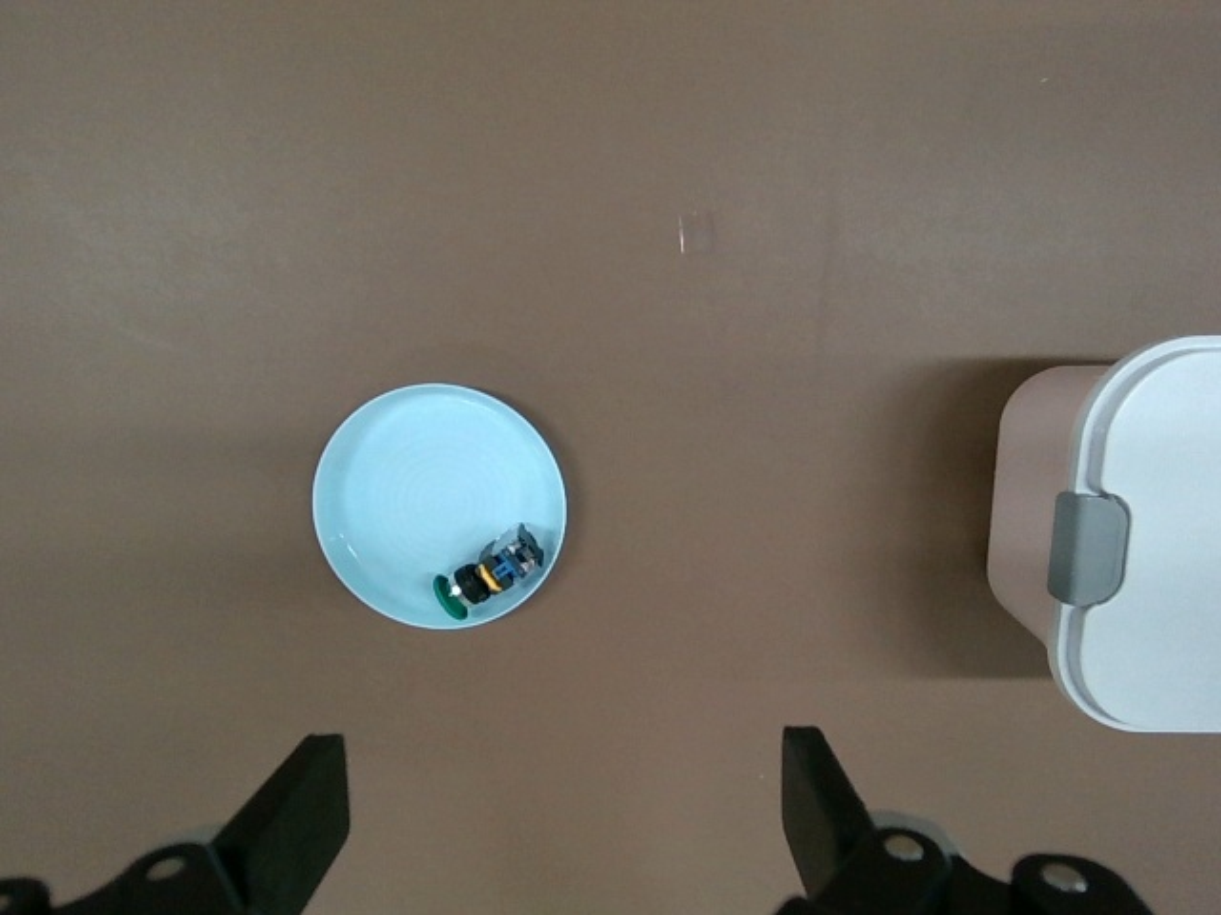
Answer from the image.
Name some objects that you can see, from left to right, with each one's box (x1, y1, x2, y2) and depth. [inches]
- light blue plate: [313, 383, 567, 629]; 21.9 in
- small toy figure: [433, 524, 544, 620]; 21.0 in
- white lidded container: [988, 337, 1221, 732]; 16.3 in

